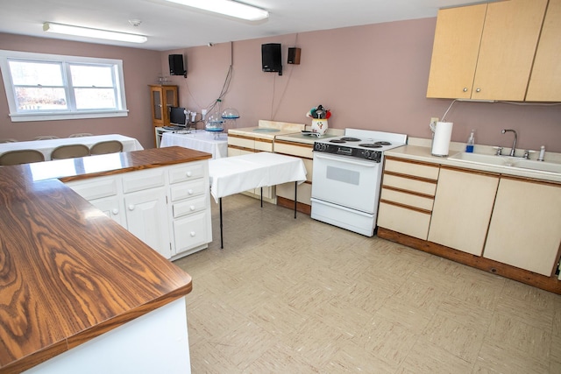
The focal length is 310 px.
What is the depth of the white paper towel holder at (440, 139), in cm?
291.2
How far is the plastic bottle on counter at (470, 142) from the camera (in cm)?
306.6
